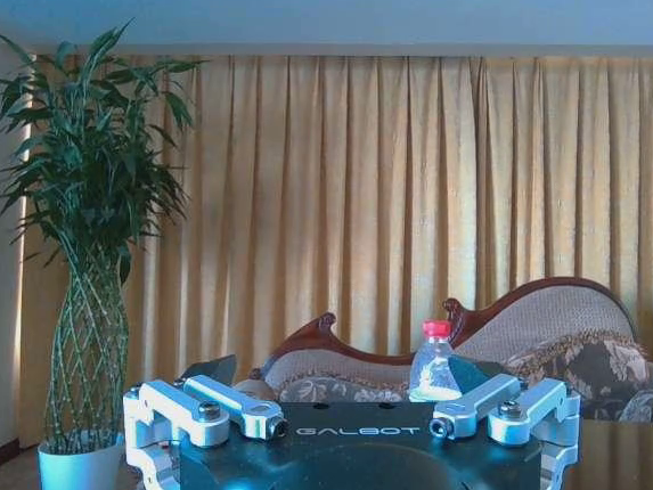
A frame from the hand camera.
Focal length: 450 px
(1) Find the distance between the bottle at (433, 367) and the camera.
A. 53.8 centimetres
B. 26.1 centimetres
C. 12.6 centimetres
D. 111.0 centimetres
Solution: A
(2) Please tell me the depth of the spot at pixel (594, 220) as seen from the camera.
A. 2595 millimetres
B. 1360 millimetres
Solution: A
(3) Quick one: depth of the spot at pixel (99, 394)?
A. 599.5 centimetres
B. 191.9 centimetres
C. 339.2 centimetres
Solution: B
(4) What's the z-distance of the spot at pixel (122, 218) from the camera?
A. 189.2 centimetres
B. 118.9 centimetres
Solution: A
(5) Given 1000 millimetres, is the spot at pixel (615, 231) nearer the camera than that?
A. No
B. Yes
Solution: A
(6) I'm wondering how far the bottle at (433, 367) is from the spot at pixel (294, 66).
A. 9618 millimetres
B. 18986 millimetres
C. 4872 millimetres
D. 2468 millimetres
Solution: D
